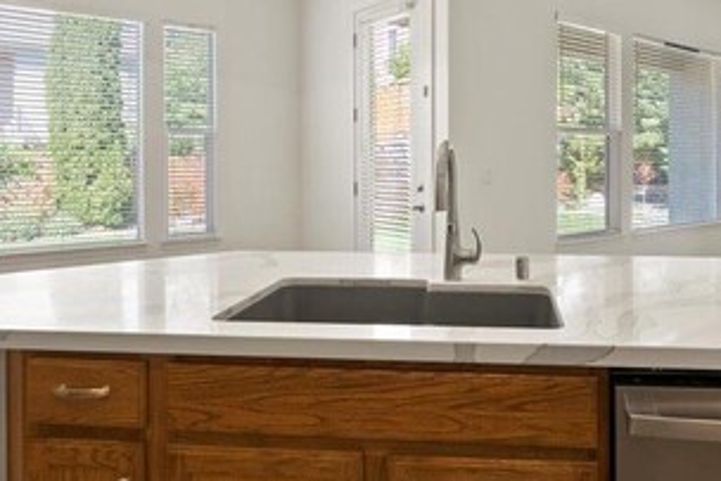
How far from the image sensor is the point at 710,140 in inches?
228

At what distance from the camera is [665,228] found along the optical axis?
535 centimetres

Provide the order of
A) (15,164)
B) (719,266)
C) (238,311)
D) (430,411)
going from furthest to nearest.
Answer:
(15,164), (719,266), (238,311), (430,411)

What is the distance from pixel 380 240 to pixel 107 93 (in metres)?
2.14

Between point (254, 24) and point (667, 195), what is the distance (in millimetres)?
3778

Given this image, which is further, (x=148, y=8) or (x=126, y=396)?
(x=148, y=8)

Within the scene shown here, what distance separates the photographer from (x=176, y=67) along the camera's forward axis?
15.9ft

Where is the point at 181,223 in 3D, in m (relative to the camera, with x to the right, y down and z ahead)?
(-1.28, -0.16, 5.02)

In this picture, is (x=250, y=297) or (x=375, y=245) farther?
(x=375, y=245)

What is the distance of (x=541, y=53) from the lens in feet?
13.8

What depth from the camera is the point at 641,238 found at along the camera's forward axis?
16.8 feet

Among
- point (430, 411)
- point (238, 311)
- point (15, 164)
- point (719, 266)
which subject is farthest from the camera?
point (15, 164)

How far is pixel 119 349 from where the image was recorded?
134 centimetres

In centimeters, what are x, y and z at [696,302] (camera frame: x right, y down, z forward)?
(76, 14, 141)

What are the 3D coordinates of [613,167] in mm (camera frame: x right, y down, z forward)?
(2006, -588, 4880)

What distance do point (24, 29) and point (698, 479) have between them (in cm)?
455

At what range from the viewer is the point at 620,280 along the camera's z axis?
169 cm

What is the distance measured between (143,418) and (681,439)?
100 centimetres

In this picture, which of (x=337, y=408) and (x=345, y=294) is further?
(x=345, y=294)

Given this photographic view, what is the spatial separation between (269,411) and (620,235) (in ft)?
14.0

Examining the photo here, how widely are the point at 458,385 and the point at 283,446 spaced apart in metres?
0.36

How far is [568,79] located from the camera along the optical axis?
4.50 metres

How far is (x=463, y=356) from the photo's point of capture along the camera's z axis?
118 centimetres
